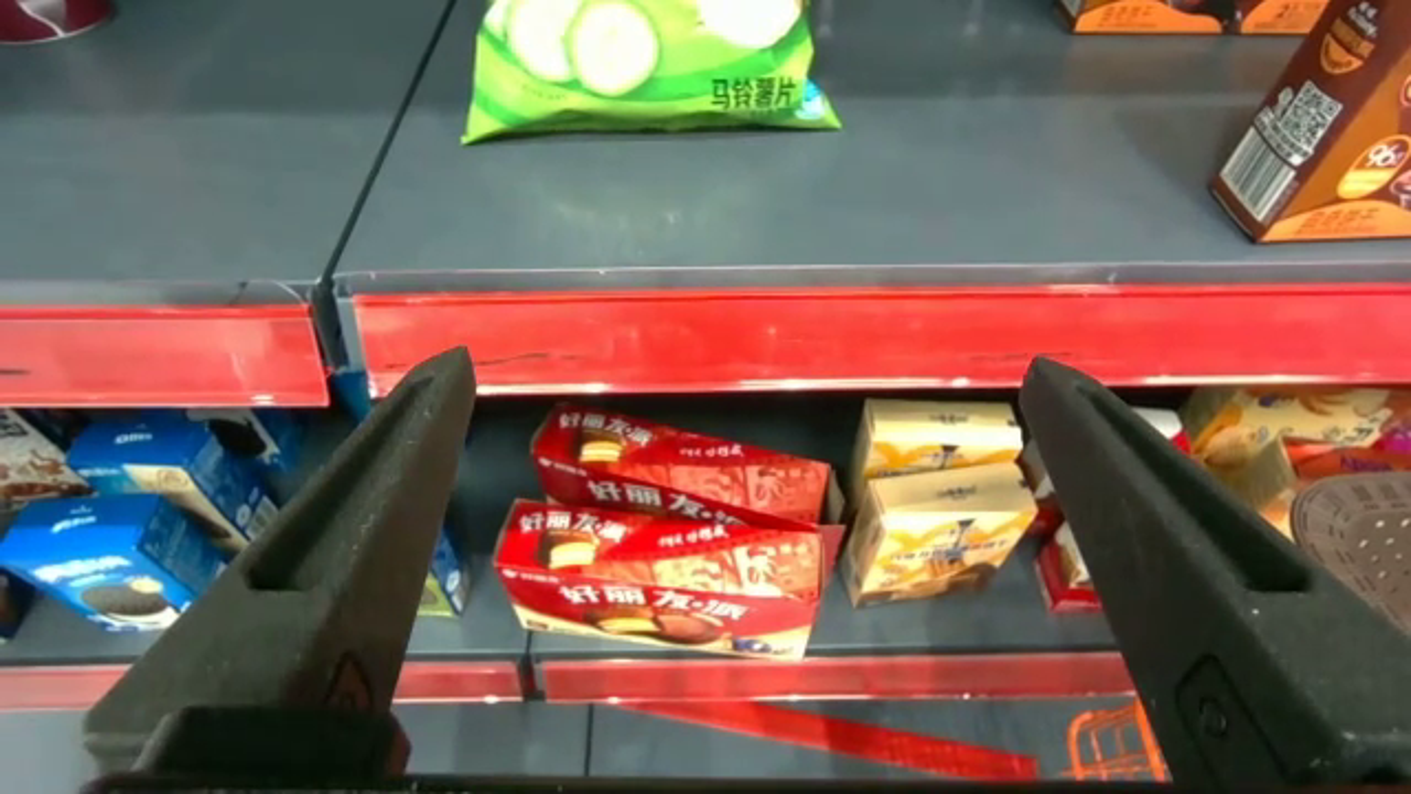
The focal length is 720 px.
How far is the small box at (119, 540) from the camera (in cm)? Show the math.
Real span ≈ 10.4 cm
Edge pixels: (77, 610), (147, 495)
Span in the image = √((147 − 77)² + (610 − 495)²) = 135 px
Distance from the camera = focal length × real span ÷ span in the image = 720 × 10.4 ÷ 135 = 55.5 cm
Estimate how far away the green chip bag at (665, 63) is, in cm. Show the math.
Real span ≈ 14.8 cm
Edge pixels: (474, 71), (811, 57)
Span in the image = √((811 − 474)² + (71 − 57)²) = 337 px
Distance from the camera = focal length × real span ÷ span in the image = 720 × 14.8 ÷ 337 = 31.6 cm
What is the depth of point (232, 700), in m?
0.064
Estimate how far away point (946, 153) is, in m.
0.345
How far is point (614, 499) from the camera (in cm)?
58.5
